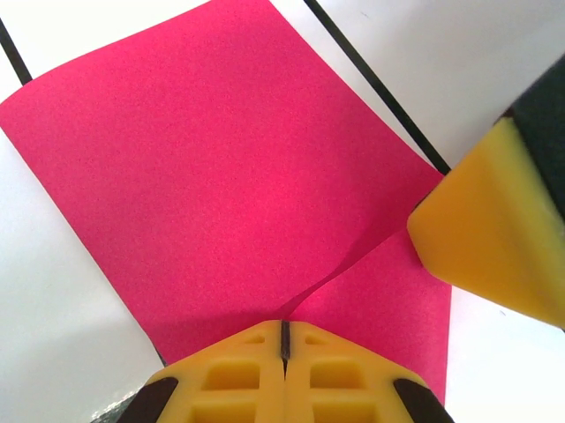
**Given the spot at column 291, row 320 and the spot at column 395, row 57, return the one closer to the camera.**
The spot at column 291, row 320.

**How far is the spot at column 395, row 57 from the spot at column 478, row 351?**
Around 9.7cm.

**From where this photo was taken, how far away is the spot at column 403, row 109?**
Around 11.5cm.

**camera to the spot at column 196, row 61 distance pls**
Around 11.8cm.

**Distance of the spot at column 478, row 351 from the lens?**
Around 9.7cm.

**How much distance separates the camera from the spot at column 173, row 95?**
Around 11.5cm.

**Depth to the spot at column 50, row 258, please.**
Around 10.3cm.

